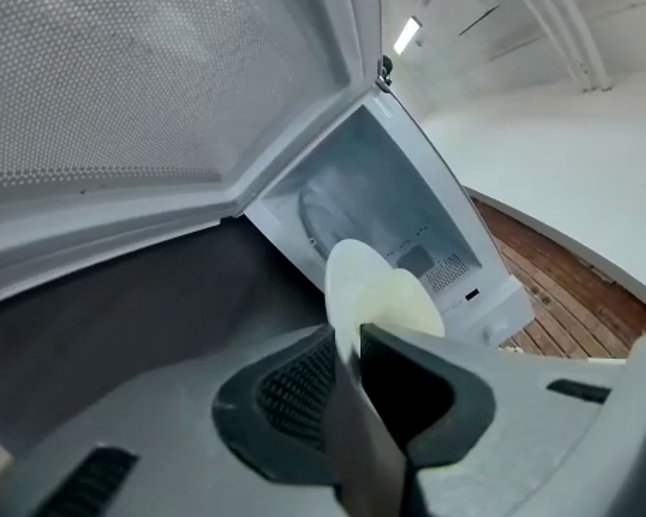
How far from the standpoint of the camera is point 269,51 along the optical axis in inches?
3.28

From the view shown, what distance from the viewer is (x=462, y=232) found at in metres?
0.250

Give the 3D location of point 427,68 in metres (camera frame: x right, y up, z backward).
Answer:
(1.834, 3.337, -2.618)

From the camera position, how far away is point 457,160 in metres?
1.623

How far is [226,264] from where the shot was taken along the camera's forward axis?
0.231m

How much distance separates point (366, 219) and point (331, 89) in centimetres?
40.3

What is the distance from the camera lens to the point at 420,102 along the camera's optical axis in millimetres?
3430

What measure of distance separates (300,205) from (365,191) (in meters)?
0.206

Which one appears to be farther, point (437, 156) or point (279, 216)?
point (279, 216)

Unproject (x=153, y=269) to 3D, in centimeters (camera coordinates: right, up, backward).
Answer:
(-14.4, -1.4, -16.1)

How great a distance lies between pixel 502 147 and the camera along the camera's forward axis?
1.187 metres

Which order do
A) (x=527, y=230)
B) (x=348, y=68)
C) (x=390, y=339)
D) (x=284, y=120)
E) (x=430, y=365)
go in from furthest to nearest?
(x=527, y=230) → (x=284, y=120) → (x=348, y=68) → (x=390, y=339) → (x=430, y=365)

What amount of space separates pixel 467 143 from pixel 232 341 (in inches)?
95.74

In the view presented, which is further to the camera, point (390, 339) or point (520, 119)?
point (520, 119)

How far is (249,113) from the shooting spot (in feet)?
0.424

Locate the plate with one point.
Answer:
(365, 294)

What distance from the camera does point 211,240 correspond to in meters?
0.231

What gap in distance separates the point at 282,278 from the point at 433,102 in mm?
4991
